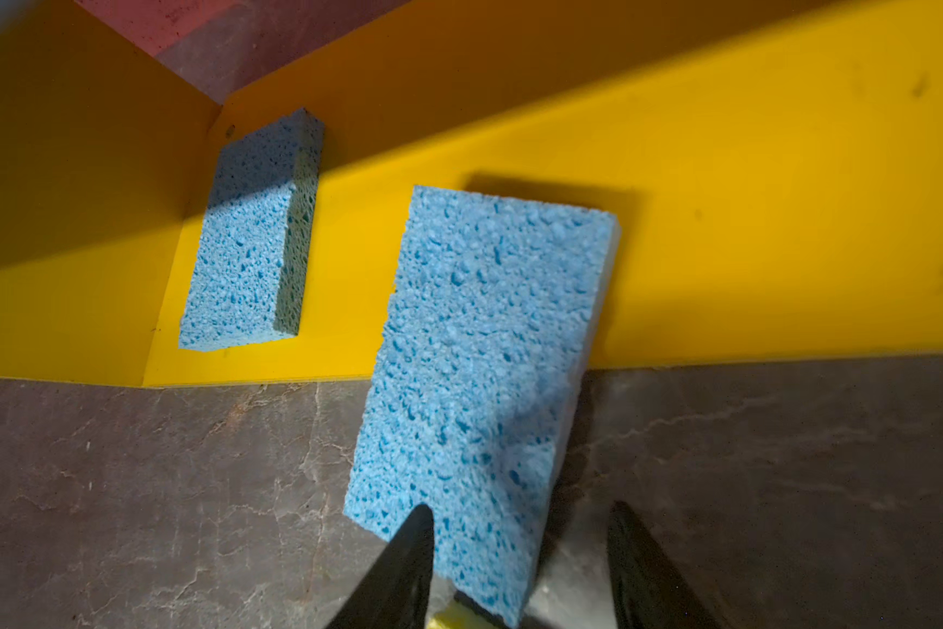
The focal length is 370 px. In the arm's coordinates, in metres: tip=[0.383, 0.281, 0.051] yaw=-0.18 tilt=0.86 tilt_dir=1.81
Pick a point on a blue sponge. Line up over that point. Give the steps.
Blue sponge: pixel (505, 266)
Going straight down, the gripper lands at: (534, 513)
Offset right in the image ≈ -0.004 m
Offset up in the image ≈ 0.071 m
Image right, in the arm's axes = (cos(yaw), sin(yaw)) = (cos(-0.18), sin(-0.18)) = (0.984, -0.179)
Image up, in the arm's axes = (-sin(yaw), cos(yaw)) = (0.179, 0.984)
Move = offset right × image right + offset up × image up = -0.004 × (0.984, -0.179) + 0.071 × (0.179, 0.984) = (0.009, 0.071) m
Goal = tip + move = (0.383, 0.281) + (0.009, 0.071) = (0.392, 0.352) m
Distance to move = √(0.009² + 0.071²) = 0.072 m
Lined up before moving (within 0.02 m)? 0.072 ≥ 0.02, so no
